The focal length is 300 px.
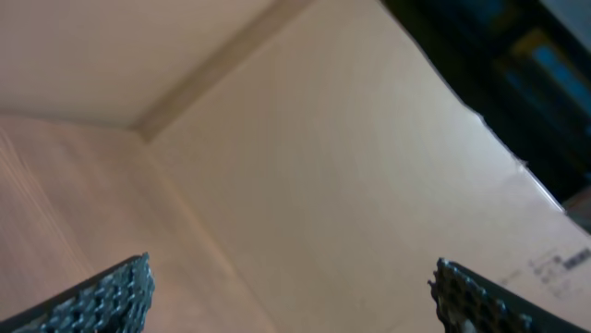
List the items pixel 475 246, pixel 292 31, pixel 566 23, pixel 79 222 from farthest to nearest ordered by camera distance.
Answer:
pixel 566 23, pixel 292 31, pixel 475 246, pixel 79 222

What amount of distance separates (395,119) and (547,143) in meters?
2.146

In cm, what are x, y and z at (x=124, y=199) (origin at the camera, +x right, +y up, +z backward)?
(-37.8, -7.0, -65.5)

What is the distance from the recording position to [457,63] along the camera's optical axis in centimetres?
231.8

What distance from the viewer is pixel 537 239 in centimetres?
71.5

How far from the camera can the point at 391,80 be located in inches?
30.44

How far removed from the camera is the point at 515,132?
7.348ft

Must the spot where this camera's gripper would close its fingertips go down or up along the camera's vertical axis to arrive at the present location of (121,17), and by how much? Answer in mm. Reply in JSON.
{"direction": "up", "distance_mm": 321}

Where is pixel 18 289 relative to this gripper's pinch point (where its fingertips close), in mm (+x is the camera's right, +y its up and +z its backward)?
(-361, -125, -292)

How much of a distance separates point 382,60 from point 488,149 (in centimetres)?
34.3

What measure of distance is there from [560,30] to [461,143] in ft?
7.529

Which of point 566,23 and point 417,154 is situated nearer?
point 417,154

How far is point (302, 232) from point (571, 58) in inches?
102.17

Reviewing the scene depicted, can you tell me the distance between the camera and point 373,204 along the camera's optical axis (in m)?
0.779

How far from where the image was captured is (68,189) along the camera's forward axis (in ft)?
1.813

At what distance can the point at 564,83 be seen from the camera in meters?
2.178

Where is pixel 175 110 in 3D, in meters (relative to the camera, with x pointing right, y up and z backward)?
(-0.349, 0.164, -0.866)

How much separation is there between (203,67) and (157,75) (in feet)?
0.436

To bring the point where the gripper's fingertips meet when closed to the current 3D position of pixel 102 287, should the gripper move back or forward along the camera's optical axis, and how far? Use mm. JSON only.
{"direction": "back", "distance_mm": 22}

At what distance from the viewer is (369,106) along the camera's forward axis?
0.781 meters

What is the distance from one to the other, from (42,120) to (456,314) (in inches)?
30.70

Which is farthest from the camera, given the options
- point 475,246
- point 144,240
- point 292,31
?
point 292,31

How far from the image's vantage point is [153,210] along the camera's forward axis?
28.07 inches

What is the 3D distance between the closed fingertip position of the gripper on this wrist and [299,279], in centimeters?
76.4

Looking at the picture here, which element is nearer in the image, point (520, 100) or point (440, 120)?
point (440, 120)

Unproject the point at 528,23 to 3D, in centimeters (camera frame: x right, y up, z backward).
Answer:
(173.9, 107.3, -222.2)

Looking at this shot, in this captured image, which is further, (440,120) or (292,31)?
(292,31)
